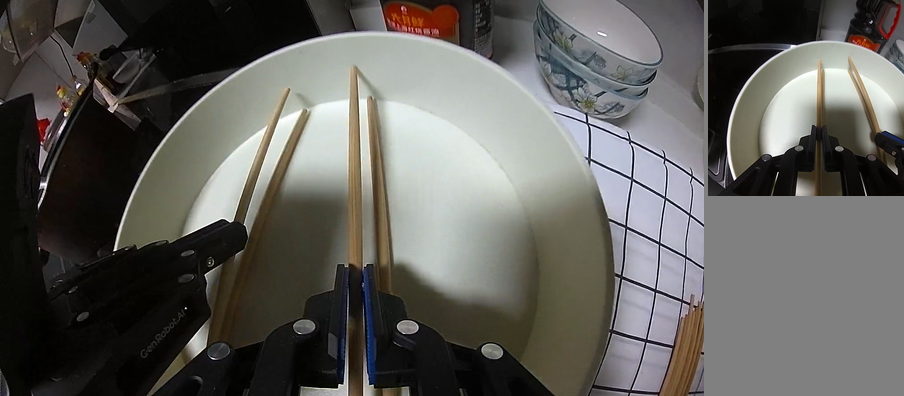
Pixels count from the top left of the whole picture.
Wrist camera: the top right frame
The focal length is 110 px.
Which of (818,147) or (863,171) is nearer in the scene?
(863,171)

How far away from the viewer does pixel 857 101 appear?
0.164m

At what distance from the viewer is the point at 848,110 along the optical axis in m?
0.156

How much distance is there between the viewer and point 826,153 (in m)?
0.073

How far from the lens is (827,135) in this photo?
9.7 centimetres

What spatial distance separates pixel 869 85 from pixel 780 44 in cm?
25.2

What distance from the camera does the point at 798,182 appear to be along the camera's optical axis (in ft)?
0.348

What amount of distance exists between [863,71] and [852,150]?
5.94 inches

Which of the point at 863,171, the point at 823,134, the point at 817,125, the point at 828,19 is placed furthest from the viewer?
the point at 828,19

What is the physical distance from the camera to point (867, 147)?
127 millimetres

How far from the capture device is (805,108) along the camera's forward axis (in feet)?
0.518

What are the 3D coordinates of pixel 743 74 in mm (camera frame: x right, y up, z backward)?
(-156, 58, -226)

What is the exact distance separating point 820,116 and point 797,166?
81 mm

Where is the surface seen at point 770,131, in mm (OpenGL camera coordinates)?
(-52, -47, -140)

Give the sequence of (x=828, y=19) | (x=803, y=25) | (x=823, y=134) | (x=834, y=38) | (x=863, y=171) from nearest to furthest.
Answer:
(x=863, y=171), (x=823, y=134), (x=803, y=25), (x=828, y=19), (x=834, y=38)

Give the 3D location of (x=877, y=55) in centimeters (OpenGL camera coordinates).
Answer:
(12.7, 7.9, -14.9)

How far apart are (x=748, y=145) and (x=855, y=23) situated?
0.284 metres

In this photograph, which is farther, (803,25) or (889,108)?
(803,25)

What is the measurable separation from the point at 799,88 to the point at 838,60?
9.0 cm

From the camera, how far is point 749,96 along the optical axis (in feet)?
0.380

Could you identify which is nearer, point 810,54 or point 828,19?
point 810,54

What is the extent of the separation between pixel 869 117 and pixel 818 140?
0.097m

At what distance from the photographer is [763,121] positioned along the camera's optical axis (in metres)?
0.147
